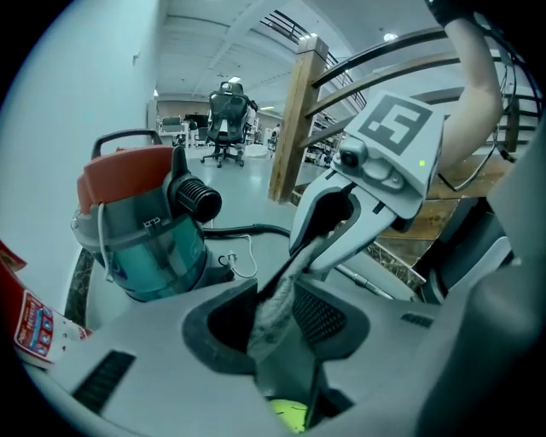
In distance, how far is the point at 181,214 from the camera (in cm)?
20.5

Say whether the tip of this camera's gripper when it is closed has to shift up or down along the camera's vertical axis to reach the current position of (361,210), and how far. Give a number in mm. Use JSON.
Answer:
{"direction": "up", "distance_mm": 60}

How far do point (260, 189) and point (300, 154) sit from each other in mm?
526

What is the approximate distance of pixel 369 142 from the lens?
0.287ft

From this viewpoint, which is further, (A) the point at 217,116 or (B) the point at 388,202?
(A) the point at 217,116

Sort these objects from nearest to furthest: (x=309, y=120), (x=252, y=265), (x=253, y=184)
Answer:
(x=252, y=265) → (x=309, y=120) → (x=253, y=184)

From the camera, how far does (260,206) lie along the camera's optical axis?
946 millimetres

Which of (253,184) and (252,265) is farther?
(253,184)

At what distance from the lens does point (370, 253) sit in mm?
672

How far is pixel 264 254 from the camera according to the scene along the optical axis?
0.571 metres

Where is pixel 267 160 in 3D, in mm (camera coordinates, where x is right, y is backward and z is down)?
(-120, -3038, -1420)

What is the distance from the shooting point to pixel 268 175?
1783mm

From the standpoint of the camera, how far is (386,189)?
0.089 metres

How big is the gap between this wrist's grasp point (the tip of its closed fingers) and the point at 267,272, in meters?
0.419

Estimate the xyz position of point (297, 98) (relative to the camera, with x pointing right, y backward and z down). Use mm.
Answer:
(162, -652, -768)

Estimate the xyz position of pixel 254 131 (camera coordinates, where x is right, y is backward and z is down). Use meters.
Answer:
(-0.731, -4.765, -3.551)

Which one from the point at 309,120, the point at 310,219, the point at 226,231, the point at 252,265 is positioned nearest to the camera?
the point at 310,219

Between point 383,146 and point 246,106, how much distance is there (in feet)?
6.479

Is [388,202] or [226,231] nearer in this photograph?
[388,202]

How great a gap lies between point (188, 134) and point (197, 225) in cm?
554.5

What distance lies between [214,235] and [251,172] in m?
1.359

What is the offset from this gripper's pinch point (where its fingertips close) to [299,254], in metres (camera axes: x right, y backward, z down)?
(0.020, -0.015, -0.016)

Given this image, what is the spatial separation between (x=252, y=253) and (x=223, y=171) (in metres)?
1.415

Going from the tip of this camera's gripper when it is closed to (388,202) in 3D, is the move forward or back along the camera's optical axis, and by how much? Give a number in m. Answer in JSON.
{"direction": "back", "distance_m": 0.021}

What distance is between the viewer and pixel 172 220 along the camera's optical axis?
0.620 ft

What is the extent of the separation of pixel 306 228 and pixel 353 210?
5.2cm

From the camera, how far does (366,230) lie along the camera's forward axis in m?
0.097
